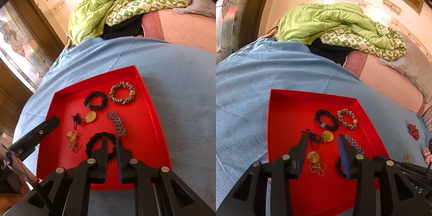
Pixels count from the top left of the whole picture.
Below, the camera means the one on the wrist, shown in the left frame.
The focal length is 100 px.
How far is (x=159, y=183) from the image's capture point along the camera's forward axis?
54 mm

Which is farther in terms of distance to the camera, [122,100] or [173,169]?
[122,100]

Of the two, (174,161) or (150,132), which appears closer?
(174,161)

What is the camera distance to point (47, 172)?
0.525ft

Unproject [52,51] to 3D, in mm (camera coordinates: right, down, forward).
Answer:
(-573, -594, 827)

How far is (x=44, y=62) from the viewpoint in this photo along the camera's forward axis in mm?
794

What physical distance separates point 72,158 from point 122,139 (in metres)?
0.10

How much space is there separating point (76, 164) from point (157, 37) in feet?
1.87

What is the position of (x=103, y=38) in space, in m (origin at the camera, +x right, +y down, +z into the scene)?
(-0.030, -0.393, 0.476)

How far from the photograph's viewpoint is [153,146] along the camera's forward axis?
0.460ft

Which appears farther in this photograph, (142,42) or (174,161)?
(142,42)

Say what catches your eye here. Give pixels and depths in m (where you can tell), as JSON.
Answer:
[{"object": "small black scrunchie", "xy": [95, 100], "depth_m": 0.239}, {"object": "large black scrunchie", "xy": [94, 141], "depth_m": 0.176}, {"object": "gold necklace", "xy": [73, 141]}, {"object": "stained-glass door", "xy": [16, 43]}, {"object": "purple beaded clip", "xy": [116, 123], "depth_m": 0.176}, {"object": "gold filigree pendant", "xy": [90, 117], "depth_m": 0.209}]

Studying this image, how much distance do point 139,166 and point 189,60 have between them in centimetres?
34.9

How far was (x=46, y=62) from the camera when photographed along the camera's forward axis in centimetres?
81.0

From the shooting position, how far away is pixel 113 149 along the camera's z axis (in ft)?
0.51

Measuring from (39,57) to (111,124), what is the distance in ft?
3.29

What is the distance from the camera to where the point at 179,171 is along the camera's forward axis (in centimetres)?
10.1

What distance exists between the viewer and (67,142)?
0.644 ft
